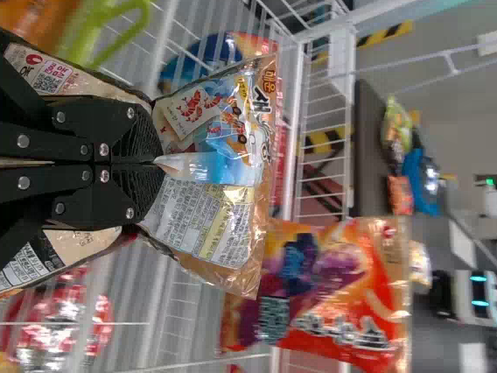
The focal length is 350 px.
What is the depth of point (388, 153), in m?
1.41
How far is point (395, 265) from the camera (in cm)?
35.3
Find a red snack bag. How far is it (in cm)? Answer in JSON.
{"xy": [332, 300], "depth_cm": 33.3}
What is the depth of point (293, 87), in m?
0.58
